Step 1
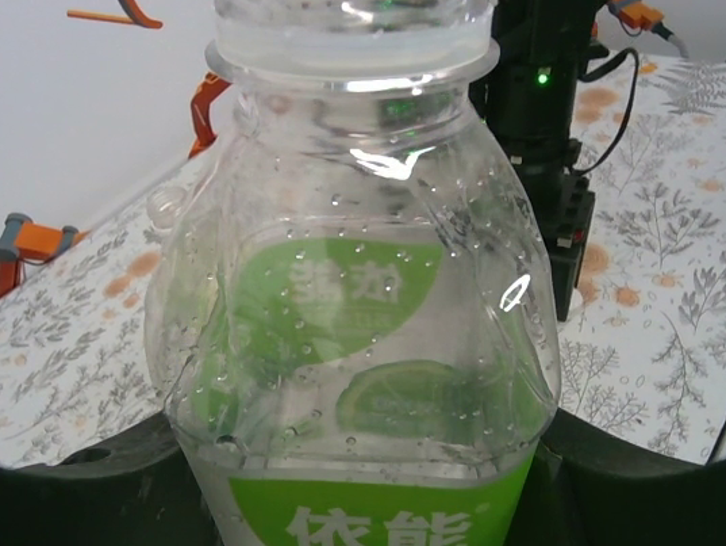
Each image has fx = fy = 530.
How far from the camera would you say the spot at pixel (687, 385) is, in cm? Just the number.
39

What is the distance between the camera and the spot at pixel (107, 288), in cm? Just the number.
61

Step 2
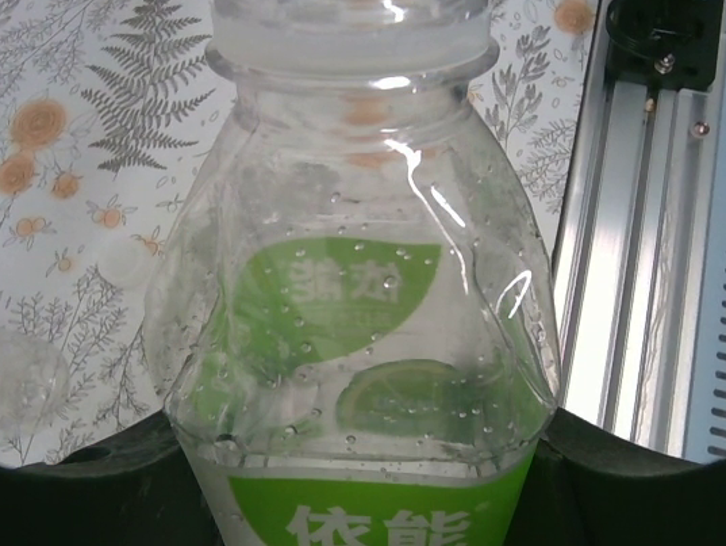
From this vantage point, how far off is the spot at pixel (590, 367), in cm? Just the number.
31

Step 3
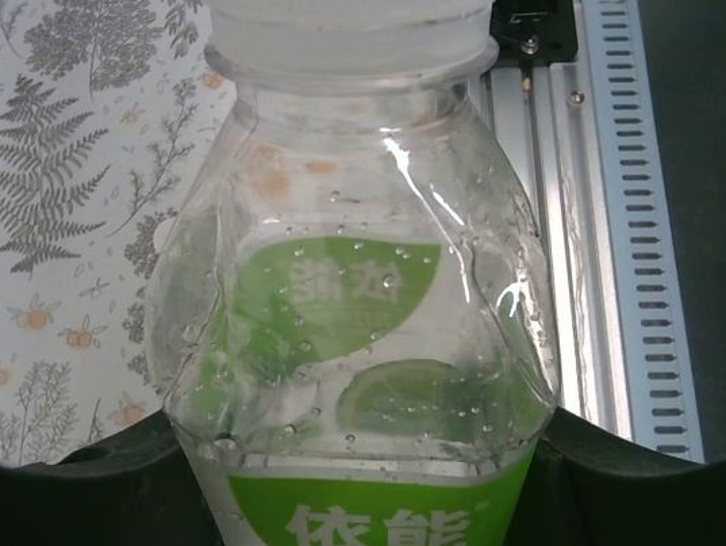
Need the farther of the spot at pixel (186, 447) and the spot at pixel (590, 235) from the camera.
spot at pixel (590, 235)

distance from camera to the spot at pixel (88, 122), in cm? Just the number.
39

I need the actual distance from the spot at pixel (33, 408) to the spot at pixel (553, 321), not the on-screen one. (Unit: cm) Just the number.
34

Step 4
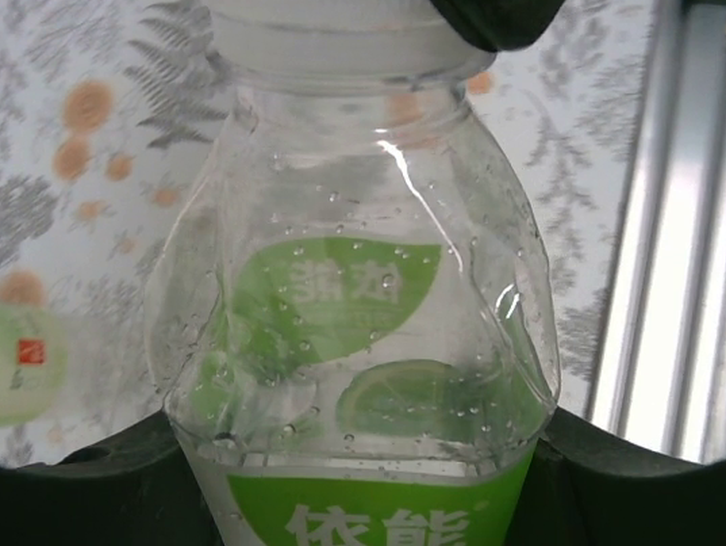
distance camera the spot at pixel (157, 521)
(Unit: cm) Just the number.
7

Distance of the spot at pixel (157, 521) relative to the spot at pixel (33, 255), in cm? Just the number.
37

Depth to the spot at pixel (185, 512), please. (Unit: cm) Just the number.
7

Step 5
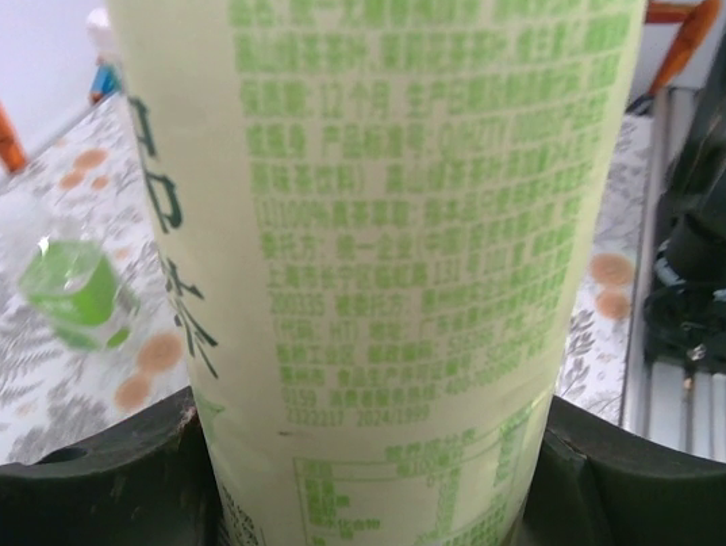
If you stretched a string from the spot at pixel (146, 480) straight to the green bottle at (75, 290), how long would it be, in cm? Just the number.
37

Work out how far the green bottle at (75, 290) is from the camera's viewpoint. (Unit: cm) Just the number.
39

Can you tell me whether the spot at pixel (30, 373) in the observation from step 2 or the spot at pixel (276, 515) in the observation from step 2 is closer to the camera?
spot at pixel (276, 515) in the observation from step 2

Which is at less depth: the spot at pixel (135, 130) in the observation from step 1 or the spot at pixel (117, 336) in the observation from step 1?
spot at pixel (117, 336) in the observation from step 1

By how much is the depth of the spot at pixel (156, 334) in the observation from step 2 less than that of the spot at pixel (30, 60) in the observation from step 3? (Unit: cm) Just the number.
8

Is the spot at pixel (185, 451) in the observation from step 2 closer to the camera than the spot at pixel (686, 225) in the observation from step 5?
yep

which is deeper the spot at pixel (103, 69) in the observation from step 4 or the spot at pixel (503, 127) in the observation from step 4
spot at pixel (103, 69) in the observation from step 4

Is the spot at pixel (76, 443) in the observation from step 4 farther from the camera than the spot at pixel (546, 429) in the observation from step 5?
yep

